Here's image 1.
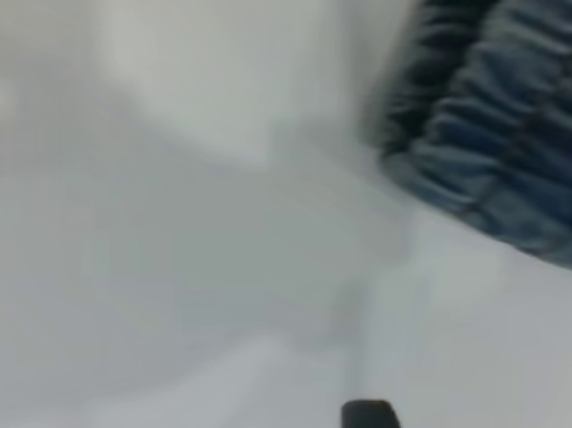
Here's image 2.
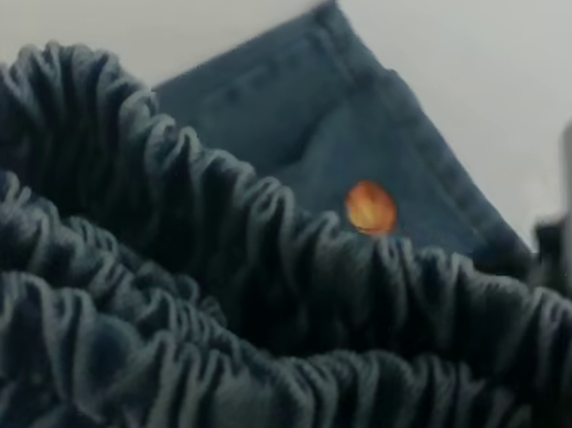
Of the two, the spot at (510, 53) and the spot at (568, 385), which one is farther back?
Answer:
the spot at (510, 53)
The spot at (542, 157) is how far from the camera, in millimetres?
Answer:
457 mm
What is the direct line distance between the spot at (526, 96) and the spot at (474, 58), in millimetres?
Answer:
35 mm
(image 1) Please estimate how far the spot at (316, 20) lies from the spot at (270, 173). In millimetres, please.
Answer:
33 mm
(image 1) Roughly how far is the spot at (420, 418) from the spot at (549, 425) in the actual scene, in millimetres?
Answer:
34 mm
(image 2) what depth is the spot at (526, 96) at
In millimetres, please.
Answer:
468 mm
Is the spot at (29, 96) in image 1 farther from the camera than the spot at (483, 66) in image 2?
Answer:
nope
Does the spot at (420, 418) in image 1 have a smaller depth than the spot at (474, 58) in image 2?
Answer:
yep
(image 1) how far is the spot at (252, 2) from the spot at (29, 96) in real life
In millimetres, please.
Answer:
48 mm
